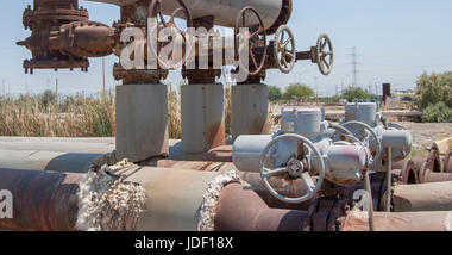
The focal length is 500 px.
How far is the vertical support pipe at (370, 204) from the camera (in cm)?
224.0
